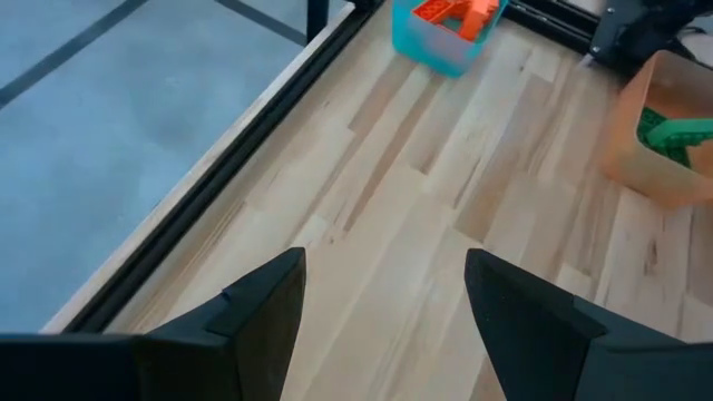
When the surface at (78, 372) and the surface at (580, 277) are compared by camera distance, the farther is the surface at (580, 277).
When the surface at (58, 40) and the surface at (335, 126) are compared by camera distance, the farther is the surface at (58, 40).
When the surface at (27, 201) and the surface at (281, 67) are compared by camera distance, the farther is the surface at (281, 67).
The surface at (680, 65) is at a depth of 19.0 in.
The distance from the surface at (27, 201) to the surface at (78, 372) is 65.8 in.
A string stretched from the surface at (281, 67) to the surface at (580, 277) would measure 60.9 in.
